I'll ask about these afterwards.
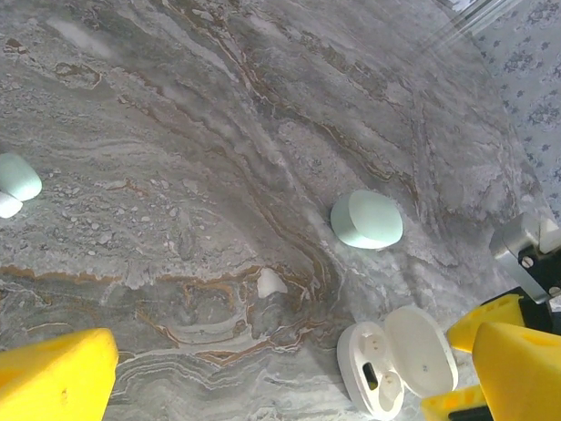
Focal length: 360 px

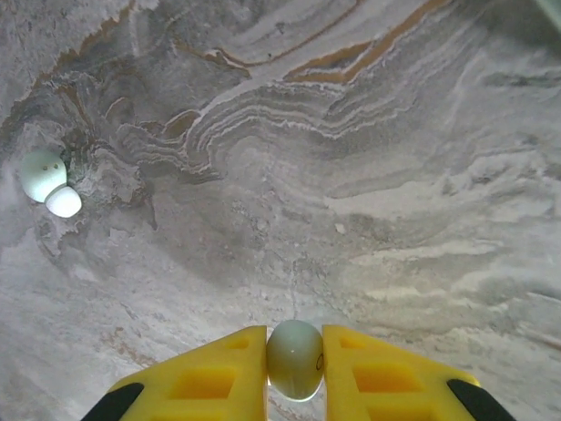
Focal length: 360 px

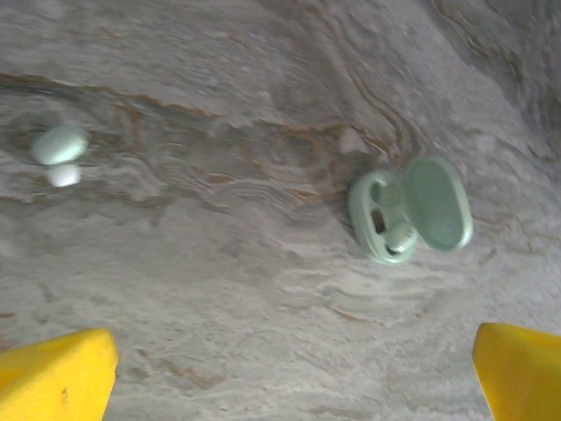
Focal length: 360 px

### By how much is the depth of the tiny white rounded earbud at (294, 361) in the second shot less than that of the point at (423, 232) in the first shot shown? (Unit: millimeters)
257 millimetres

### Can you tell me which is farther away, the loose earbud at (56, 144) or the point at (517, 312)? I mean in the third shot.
the point at (517, 312)

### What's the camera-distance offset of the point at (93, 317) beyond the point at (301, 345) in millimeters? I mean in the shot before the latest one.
102 millimetres

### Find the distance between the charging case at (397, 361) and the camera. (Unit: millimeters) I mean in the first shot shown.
228 millimetres

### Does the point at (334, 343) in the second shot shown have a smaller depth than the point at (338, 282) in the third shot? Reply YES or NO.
YES

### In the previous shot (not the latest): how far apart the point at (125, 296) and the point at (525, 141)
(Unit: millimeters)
157 millimetres

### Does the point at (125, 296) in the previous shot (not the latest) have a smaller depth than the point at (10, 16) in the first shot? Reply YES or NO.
YES

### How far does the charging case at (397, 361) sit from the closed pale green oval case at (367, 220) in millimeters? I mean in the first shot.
95 millimetres

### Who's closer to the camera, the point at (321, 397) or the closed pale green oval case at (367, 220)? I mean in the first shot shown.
the point at (321, 397)

